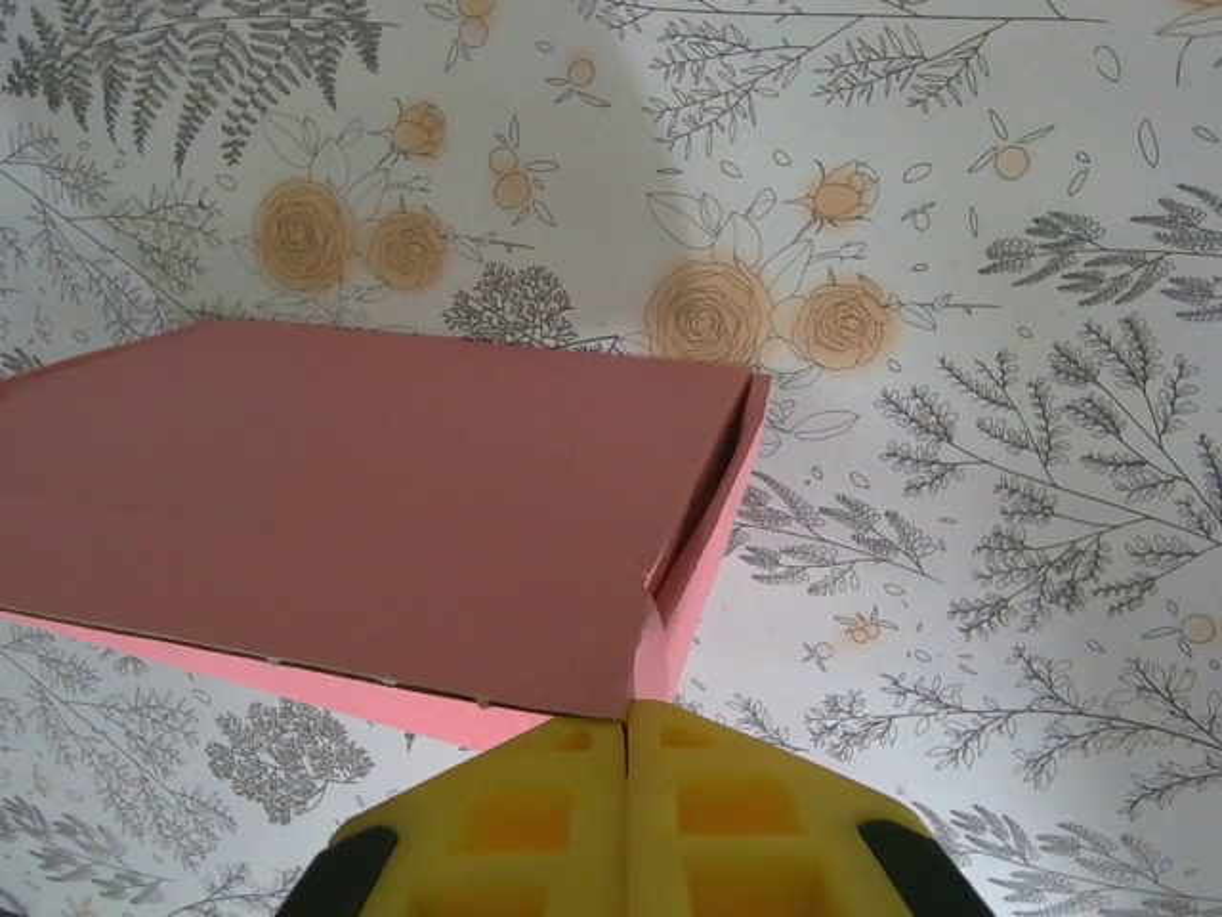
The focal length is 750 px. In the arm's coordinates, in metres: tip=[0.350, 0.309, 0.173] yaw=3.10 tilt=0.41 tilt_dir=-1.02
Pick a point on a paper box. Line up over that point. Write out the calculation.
Paper box: at (396, 530)
Spot straight below the gripper: (732, 518)
Error right in the picture ~ -0.044 m
Error up in the picture ~ 0.020 m
Picture right, in the arm's axes = (cos(yaw), sin(yaw)) = (cos(3.10), sin(3.10)) = (-0.999, 0.042)
Picture up, in the arm's axes = (-sin(yaw), cos(yaw)) = (-0.042, -0.999)
Move = error right * picture right + error up * picture up = -0.044 * (-0.999, 0.042) + 0.020 * (-0.042, -0.999) = (0.043, -0.022) m
New position = tip + move = (0.350, 0.309) + (0.043, -0.022) = (0.393, 0.287) m
Distance to move = sqrt(0.043**2 + (-0.022)**2) = 0.048 m
Lined up before moving (within 0.02 m)? 0.048 >= 0.02, so no
